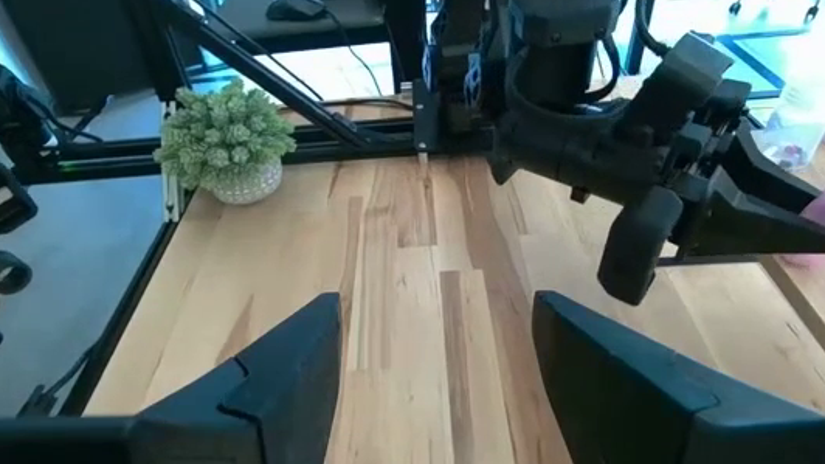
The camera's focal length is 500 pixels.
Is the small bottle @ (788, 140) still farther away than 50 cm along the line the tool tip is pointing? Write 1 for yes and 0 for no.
0

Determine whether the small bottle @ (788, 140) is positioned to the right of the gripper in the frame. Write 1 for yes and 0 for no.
1

